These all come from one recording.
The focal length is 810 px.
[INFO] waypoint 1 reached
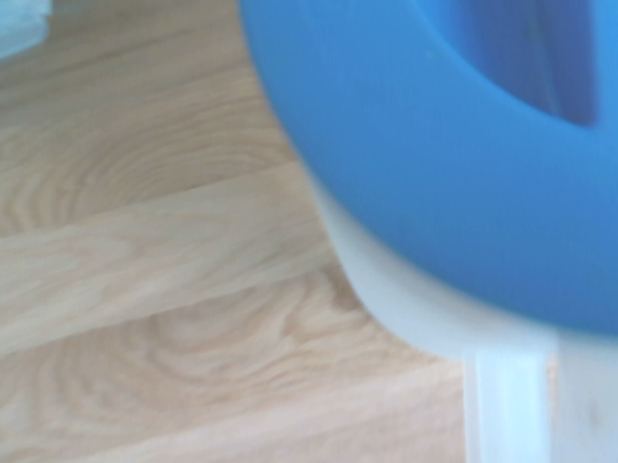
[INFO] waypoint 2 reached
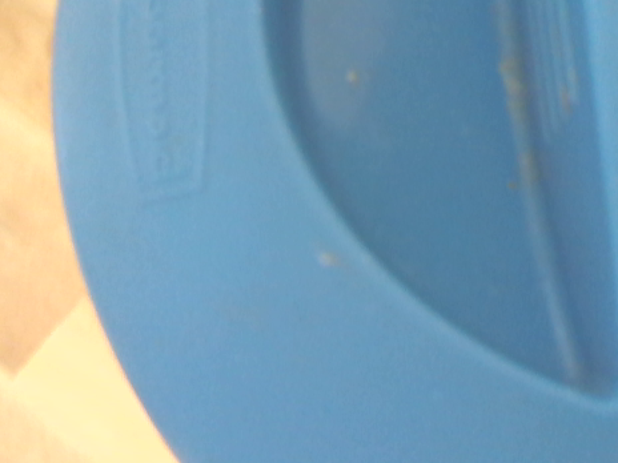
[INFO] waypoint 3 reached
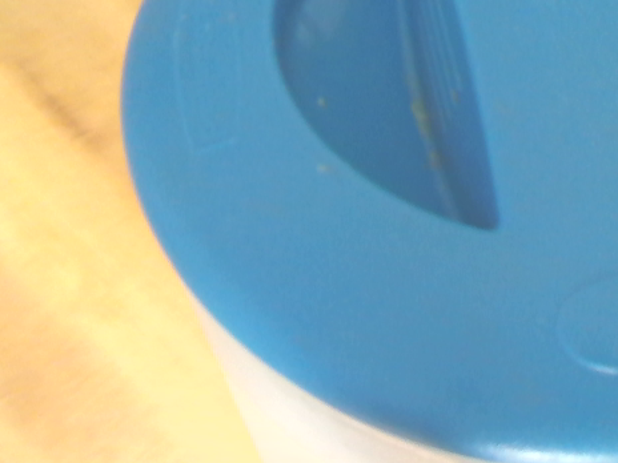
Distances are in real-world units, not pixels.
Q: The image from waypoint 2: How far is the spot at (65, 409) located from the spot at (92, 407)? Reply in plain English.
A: Straight line: 1.2 centimeters.
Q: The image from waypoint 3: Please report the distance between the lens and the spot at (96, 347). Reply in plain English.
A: The spot at (96, 347) sits about 35.7 centimeters away.
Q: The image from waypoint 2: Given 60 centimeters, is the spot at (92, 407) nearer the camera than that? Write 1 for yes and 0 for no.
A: 1
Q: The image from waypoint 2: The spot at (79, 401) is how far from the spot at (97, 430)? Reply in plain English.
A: 1.6 centimeters or so.
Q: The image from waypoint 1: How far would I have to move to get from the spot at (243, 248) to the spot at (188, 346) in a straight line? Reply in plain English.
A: I get 4.5 centimeters.
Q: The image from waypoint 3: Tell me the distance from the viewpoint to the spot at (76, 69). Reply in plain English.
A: Its depth is about 33.1 centimeters.
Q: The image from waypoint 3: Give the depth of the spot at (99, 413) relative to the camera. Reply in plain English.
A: Close to 36.5 centimeters.
